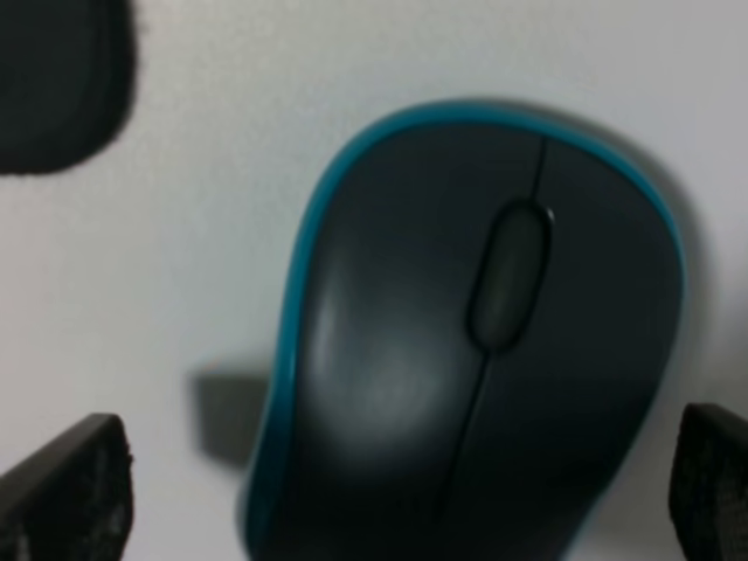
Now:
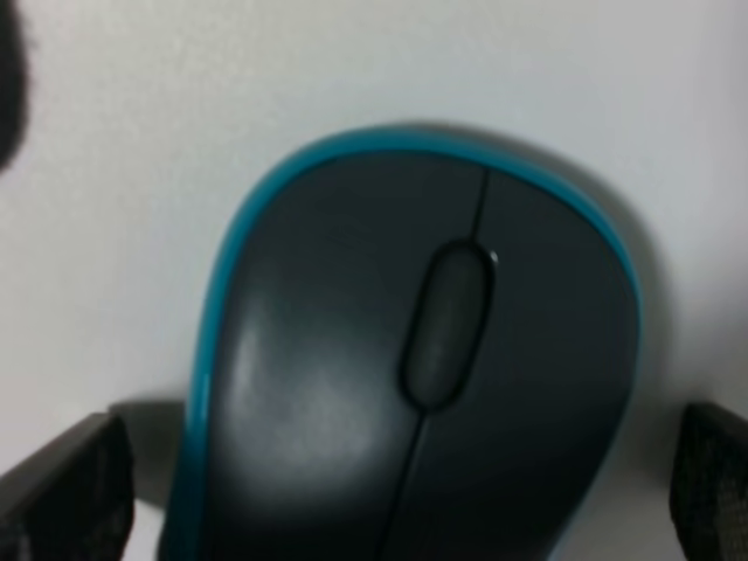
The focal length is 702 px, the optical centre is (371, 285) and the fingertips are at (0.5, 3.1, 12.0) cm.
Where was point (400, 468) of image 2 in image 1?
[464, 411]
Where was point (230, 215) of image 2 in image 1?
[310, 185]
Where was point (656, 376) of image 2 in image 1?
[689, 362]
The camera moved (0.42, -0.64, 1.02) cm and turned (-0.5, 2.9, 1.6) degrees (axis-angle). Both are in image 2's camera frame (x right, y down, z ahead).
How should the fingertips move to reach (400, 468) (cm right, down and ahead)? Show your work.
Match in image 1: (464, 411)
Lens distortion: small
Without the rotation = (464, 411) rotated by (0.5, -2.9, -1.6) degrees = (431, 402)
Parallax in y = 402 - 468 = -66 px
Pixels from centre = 402 - 285 = 117 px
Depth = (focal length * move down - pixels from centre * move ahead) / parallax = (702 * (-0.64) - 117 * 1.02) / (-66) = (-449.28 - 119.34) / (-66) = -568.62 / (-66) = 8.6 cm
Right of the camera = (x - centre x) * depth / focal length = (400 - 371) * 8.6 / 702 = 0.4 cm
Down from the camera = (y - centre y) * depth / focal length = (468 - 285) * 8.6 / 702 = 2.2 cm
Offset = (right, down, depth) - fingertips = (0.4, 2.2, 8.6) - (0.5, 3.1, 12.0) = (-0.1, -0.9, -3.4) cm
Between the fingers? no
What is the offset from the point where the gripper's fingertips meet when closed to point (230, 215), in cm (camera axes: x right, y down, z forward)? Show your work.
Match in image 1: (310, 185)
Lens distortion: small
Without the rotation = (310, 185) rotated by (0.5, -2.9, -1.6) degrees = (271, 180)
Parallax in x = 271 - 230 = 41 px
Pixels from centre = 271 - 371 = -100 px
Depth = (focal length * move right - pixels from centre * move ahead) / parallax = (702 * 0.42 - (-100) * 1.02) / 41 = (294.84 - (-102)) / 41 = 396.84 / 41 = 9.7 cm
Right of the camera = (x - centre x) * depth / focal length = (230 - 371) * 9.7 / 702 = -1.9 cm
Down from the camera = (y - centre y) * depth / focal length = (215 - 285) * 9.7 / 702 = -1.0 cm
Offset = (right, down, depth) - fingertips = (-1.9, -1.0, 9.7) - (0.5, 3.1, 12.0) = (-2.4, -4.1, -2.3) cm
Between the fingers? no
